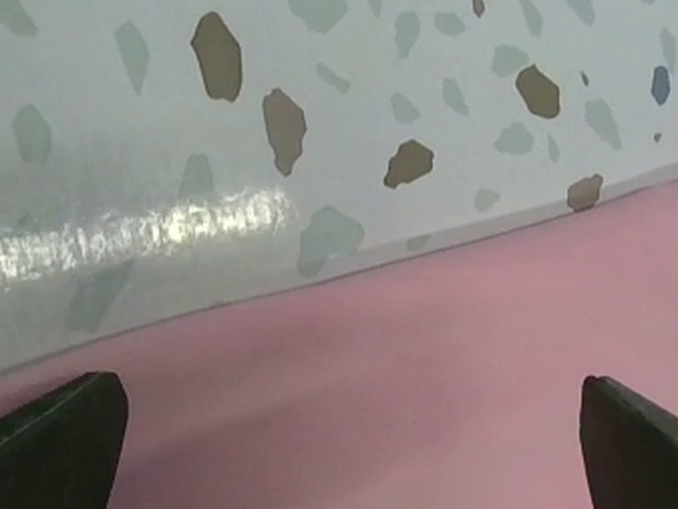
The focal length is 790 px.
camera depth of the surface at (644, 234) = 26.9 centimetres
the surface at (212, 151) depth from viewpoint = 18.4 centimetres
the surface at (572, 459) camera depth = 24.8 centimetres
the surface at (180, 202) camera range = 17.9 centimetres
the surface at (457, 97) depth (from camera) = 22.9 centimetres
